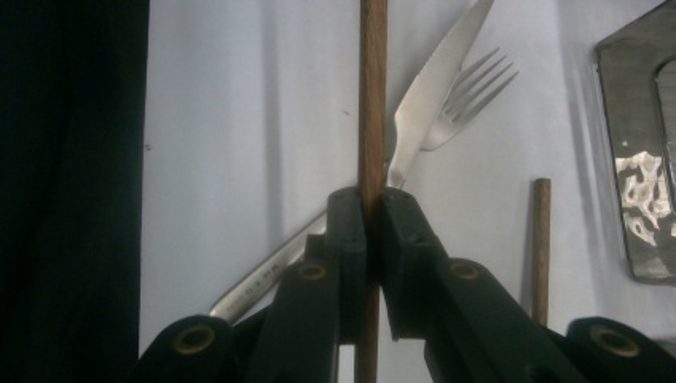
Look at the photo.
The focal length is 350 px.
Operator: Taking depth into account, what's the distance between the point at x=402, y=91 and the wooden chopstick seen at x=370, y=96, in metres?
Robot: Approx. 0.111 metres
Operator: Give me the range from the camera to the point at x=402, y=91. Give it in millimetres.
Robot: Approx. 191 millimetres
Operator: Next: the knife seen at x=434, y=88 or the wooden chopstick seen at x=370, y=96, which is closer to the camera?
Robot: The wooden chopstick
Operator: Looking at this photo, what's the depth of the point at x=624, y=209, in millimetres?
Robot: Approx. 200 millimetres
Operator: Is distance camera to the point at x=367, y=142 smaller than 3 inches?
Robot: No
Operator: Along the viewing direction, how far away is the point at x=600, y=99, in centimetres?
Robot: Approx. 21.4 centimetres
